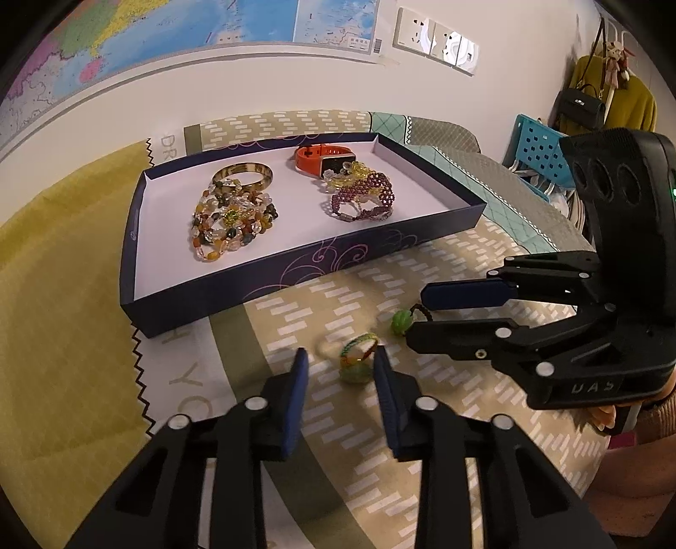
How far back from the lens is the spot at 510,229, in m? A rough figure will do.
Looks like 0.26 meters.

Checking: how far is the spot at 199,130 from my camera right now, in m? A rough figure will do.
It's about 0.25 meters away.

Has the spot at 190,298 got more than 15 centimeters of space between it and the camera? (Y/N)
N

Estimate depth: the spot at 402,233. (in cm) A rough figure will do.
About 18 centimeters.

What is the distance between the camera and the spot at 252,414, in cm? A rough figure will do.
Approximately 7 centimeters.

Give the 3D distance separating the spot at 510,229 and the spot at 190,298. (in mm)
They're about 325 millimeters apart.

